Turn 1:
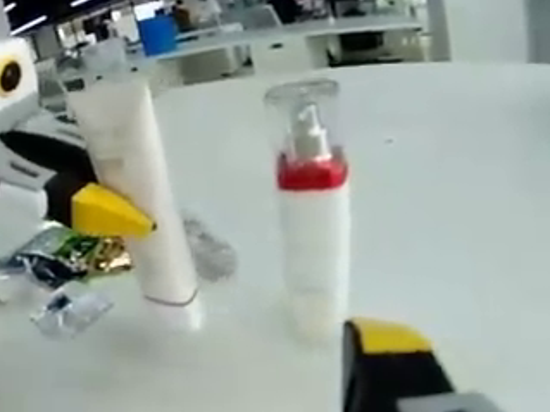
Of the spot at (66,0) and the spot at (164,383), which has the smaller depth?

the spot at (164,383)

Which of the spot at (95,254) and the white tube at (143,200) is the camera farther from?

the spot at (95,254)

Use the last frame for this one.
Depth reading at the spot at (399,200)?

around 378 mm

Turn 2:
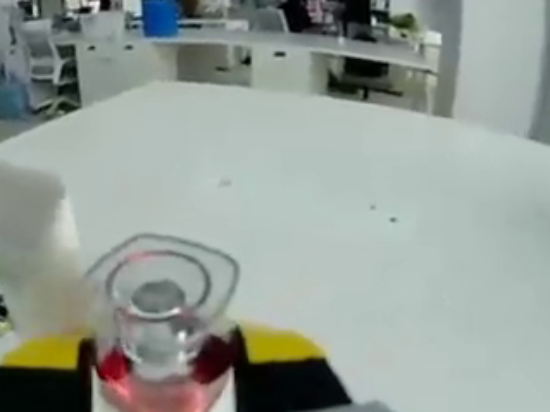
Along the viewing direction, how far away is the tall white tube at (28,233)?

around 94 mm

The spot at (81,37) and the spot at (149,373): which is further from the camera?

the spot at (81,37)

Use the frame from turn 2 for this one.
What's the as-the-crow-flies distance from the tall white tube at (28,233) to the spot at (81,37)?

around 3186 mm

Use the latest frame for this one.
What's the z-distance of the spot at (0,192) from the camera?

around 92 mm

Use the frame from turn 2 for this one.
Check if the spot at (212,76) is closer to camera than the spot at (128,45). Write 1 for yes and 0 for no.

0

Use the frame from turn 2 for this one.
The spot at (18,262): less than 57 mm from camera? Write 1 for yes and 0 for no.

0

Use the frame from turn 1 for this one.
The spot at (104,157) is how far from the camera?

around 192 mm

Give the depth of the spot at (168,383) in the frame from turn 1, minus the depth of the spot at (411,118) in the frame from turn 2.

-653 mm

